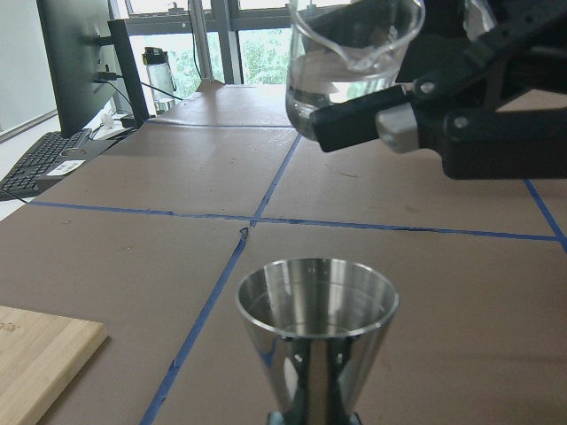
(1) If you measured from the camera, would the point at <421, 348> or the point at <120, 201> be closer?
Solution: The point at <421, 348>
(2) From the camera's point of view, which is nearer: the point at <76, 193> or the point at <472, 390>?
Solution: The point at <472, 390>
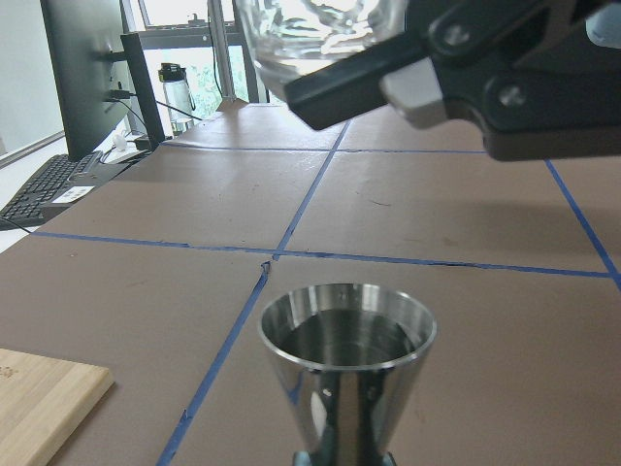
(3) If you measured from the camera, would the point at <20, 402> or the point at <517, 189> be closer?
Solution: The point at <20, 402>
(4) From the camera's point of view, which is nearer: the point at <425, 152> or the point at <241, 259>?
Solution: The point at <241, 259>
